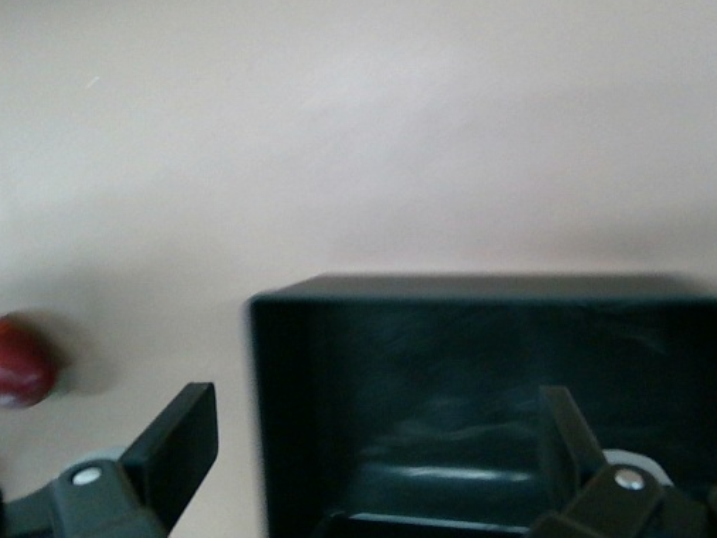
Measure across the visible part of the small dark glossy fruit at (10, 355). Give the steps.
Real size ≈ 8.0 cm
Edge pixels: (10, 322), (10, 407)
Apparent size = 407 − 322 = 85 px
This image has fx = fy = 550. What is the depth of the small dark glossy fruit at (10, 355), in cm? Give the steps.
Distance from the camera = focal length × real size ÷ apparent size = 550 × 8.0 ÷ 85 = 51.8 cm
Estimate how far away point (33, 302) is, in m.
0.543
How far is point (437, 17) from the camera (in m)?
0.438
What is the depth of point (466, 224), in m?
0.447
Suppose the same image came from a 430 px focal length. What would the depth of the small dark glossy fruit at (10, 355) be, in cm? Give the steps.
Distance from the camera = focal length × real size ÷ apparent size = 430 × 8.0 ÷ 85 = 40.5 cm
